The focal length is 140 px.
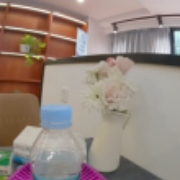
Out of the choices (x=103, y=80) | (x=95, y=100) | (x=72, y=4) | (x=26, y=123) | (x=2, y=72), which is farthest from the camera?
(x=72, y=4)

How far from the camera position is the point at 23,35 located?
213.9 centimetres

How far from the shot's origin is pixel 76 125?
0.846 meters

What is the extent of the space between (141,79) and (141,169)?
340mm

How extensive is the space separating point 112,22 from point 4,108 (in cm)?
265.1

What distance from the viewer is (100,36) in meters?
2.937

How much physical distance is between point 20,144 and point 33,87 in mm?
2161

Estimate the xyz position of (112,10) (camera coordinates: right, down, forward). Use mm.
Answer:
(510, -1512, 2420)

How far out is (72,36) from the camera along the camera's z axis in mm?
2717

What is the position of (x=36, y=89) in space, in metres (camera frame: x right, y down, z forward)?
(-0.935, -0.024, 2.414)

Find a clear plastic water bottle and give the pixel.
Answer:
[56, 167]

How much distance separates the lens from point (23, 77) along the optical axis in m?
2.228

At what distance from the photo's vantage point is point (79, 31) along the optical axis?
0.925m

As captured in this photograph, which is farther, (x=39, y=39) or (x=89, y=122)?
(x=39, y=39)

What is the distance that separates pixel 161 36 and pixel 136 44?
0.545 metres

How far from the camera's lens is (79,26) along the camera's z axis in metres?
2.797

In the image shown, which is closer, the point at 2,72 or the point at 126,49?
the point at 2,72

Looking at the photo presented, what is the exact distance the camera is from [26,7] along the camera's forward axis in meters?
1.950
